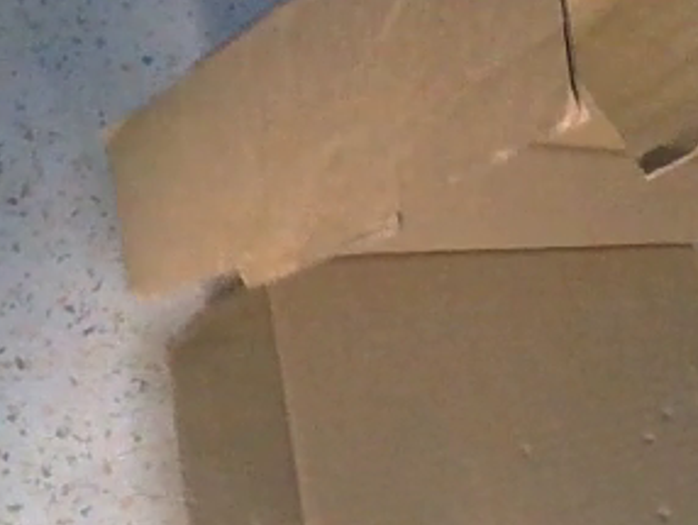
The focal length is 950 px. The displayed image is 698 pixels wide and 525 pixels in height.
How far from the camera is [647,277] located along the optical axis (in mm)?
443

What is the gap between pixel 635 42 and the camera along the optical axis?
7.53 inches

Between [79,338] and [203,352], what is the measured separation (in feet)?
0.126

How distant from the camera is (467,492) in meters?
0.342

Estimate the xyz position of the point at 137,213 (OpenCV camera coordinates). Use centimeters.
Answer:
(-5.8, -1.3, 27.2)

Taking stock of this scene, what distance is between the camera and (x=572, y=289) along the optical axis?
0.404m

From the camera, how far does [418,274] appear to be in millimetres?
351

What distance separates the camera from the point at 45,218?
0.278 meters

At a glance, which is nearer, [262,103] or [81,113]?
[262,103]

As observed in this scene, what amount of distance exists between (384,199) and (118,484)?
133 millimetres

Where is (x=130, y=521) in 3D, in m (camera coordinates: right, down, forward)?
(-0.062, 0.075, 0.274)

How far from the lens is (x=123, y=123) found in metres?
0.279

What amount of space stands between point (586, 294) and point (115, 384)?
0.216m

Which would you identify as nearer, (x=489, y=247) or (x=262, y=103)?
(x=262, y=103)

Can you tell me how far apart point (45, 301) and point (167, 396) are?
45mm

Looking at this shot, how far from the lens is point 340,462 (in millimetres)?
310

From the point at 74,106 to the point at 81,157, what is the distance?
15 millimetres

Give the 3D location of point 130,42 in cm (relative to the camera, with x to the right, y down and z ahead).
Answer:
(-6.7, -6.8, 30.7)

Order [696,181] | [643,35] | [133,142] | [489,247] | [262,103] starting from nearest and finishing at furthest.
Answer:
[643,35] → [262,103] → [133,142] → [489,247] → [696,181]

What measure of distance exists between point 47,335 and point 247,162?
0.087m

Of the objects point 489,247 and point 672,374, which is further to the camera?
point 672,374

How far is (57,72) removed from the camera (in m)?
0.290

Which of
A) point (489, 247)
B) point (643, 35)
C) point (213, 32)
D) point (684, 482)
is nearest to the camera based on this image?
point (643, 35)
